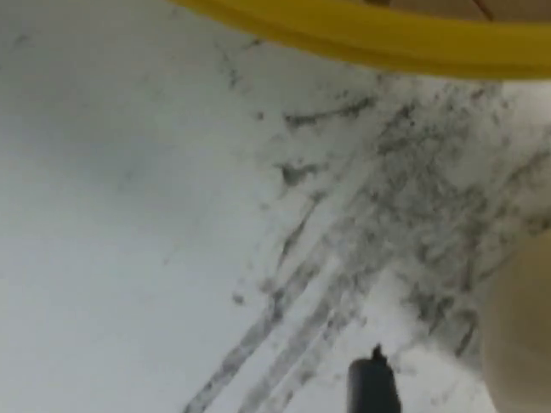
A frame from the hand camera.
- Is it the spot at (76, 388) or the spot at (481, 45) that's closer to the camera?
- The spot at (481, 45)
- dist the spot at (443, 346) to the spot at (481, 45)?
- 8.9 centimeters
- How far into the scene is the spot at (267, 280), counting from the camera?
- 16.9 centimeters
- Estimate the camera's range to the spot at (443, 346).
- 16.9 centimeters
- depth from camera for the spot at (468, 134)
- 16.1 centimeters
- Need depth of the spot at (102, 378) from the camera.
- 17.5 centimeters
